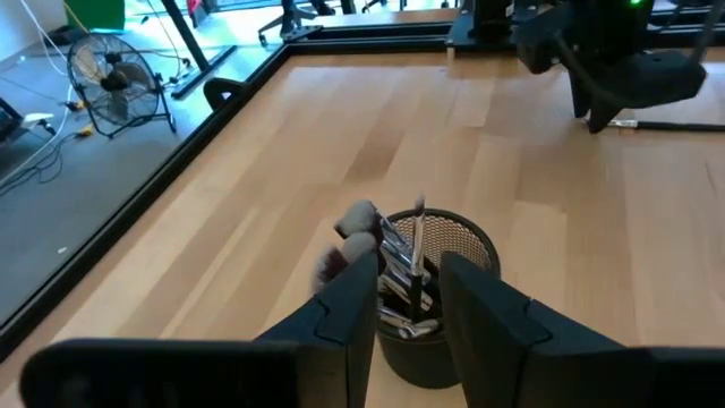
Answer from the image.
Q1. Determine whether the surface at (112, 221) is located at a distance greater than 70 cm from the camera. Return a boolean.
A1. false

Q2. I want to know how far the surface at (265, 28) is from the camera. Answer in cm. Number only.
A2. 306.9

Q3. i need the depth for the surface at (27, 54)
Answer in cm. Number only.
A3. 362.7

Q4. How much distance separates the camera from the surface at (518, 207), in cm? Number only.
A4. 35.8

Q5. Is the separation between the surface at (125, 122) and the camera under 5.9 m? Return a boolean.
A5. true

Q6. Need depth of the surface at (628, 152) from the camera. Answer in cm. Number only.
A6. 38.0

